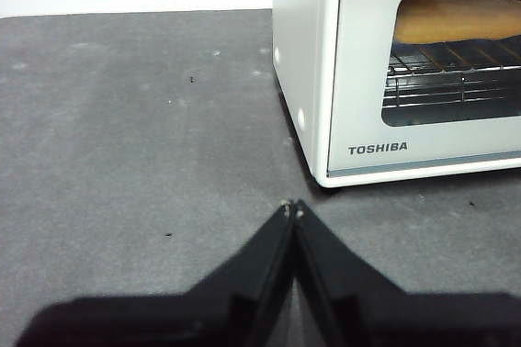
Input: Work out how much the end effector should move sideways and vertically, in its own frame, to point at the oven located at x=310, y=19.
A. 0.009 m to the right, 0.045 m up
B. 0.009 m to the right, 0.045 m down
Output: A.
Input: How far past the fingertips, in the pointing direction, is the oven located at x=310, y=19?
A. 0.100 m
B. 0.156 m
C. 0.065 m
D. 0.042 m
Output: B.
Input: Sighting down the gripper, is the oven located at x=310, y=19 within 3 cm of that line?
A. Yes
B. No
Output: B.
